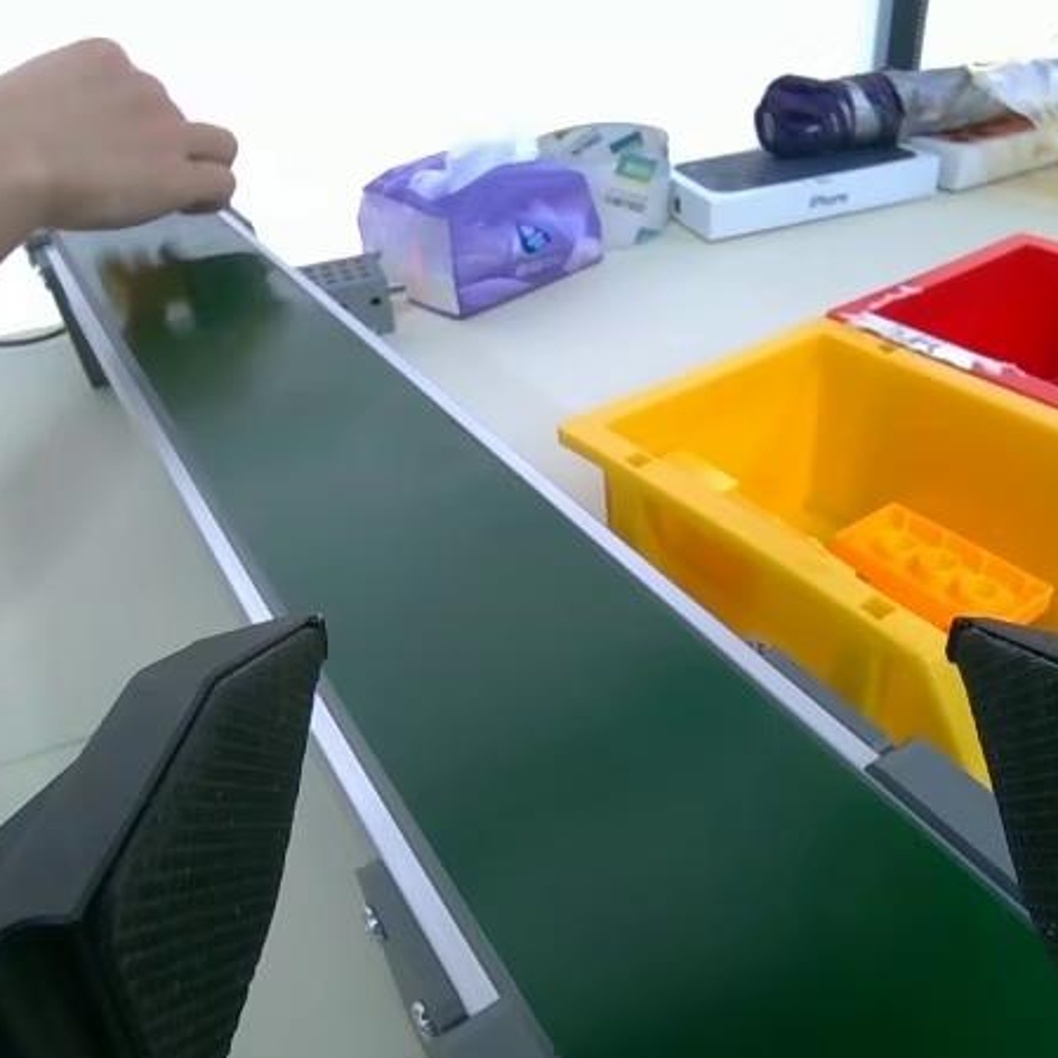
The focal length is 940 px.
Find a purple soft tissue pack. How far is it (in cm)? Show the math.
Pixel: (472, 229)
Edges: (381, 258), (587, 189)
Apparent size = √((587 − 381)² + (258 − 189)²) = 217 px
True size ≈ 13.2 cm
Distance from the camera = focal length × true size / apparent size = 940 × 13.2 / 217 = 57.2 cm
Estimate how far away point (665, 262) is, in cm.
58.4
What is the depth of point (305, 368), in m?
0.343
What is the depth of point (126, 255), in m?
0.465
